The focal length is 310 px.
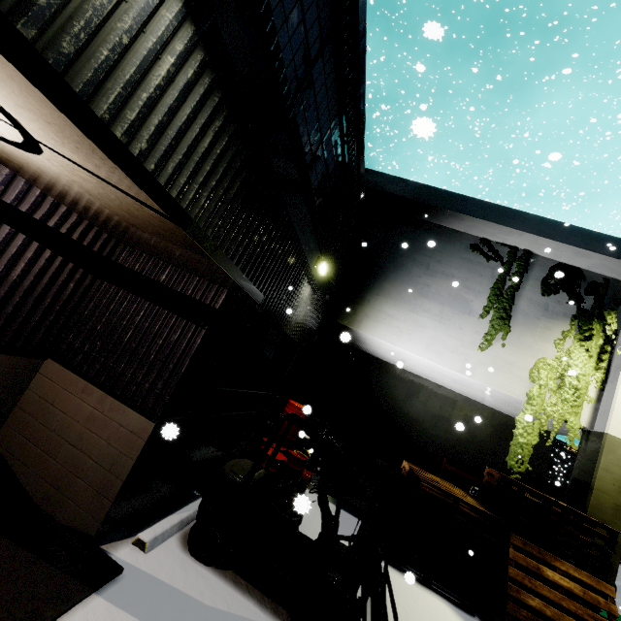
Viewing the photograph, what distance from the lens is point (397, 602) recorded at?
556 centimetres

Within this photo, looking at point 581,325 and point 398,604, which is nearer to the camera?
point 398,604

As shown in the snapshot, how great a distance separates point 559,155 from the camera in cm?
237

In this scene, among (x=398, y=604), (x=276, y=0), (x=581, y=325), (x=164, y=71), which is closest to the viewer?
(x=164, y=71)

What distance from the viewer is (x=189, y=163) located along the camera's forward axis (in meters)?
2.79

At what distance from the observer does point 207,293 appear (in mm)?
4266

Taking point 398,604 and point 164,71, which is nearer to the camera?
point 164,71

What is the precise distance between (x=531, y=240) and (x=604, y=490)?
745 centimetres

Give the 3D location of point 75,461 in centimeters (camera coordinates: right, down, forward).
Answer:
(-295, 189, 389)

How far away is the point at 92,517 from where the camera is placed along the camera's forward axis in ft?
12.0

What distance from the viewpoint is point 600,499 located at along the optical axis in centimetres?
828

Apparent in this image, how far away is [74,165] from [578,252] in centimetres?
1282

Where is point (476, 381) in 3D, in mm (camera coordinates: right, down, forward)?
(5393, 2311, 10062)

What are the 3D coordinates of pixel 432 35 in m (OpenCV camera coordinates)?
(0.54, -1.22, 1.38)

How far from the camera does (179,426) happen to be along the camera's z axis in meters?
4.41

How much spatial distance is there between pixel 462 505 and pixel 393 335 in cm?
515

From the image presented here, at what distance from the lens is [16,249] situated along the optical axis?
11.7 ft

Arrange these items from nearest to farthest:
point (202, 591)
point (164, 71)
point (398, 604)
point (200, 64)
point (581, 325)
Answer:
point (164, 71)
point (200, 64)
point (202, 591)
point (398, 604)
point (581, 325)

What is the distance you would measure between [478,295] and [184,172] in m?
10.6

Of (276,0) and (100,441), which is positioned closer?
(276,0)

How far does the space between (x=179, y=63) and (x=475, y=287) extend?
1092 cm

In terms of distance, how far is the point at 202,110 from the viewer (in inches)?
106

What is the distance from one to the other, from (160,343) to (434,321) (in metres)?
9.10
